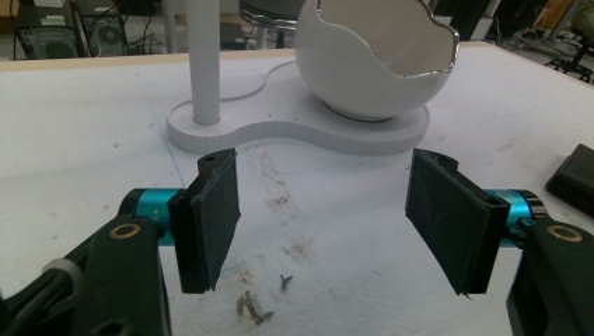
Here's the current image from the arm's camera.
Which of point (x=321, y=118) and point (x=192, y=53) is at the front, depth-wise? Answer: That's point (x=192, y=53).
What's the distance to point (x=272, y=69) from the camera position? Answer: It's roughly 32.7 centimeters from the lens.
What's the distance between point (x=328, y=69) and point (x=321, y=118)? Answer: My estimate is 4.6 centimeters.
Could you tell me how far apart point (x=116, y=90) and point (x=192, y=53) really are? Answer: Roughly 11.9 centimeters.
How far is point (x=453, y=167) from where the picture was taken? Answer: Depth: 9.2 centimeters.
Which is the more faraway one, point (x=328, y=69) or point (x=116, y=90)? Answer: Point (x=116, y=90).
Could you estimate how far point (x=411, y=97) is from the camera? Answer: Depth: 23.3 centimeters.
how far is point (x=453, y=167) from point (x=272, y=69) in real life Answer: 26.8 centimeters or so.
